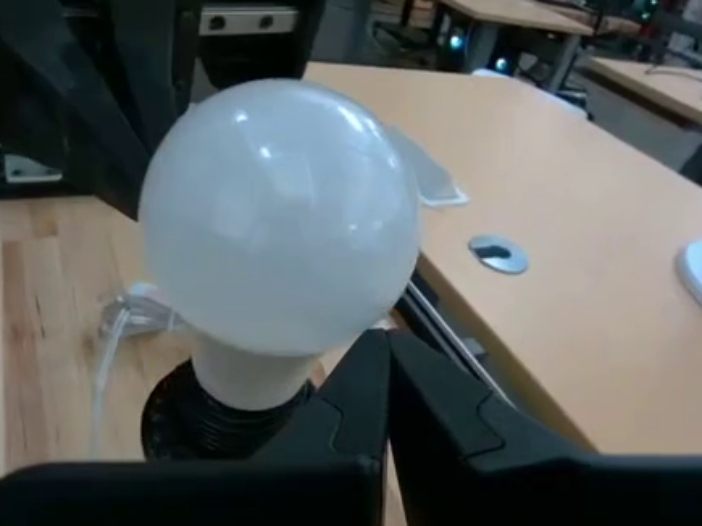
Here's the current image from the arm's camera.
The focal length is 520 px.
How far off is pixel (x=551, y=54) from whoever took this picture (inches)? 115.3in
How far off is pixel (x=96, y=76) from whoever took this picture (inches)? 5.1in
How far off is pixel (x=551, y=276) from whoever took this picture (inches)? 24.3in
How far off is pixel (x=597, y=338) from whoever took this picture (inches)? 21.4in
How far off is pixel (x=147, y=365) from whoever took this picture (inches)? 15.5in
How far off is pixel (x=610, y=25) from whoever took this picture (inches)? 113.6in
